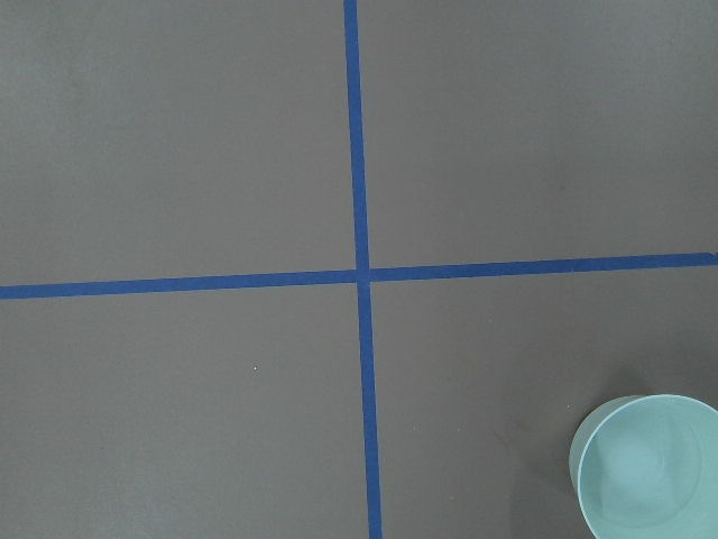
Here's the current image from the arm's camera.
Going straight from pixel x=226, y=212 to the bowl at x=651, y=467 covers 38 cm.
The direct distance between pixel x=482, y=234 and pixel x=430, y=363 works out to 11 cm.
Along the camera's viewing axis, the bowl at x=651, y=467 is 40 cm out.
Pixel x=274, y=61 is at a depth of 41 cm.
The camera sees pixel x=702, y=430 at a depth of 38 cm.
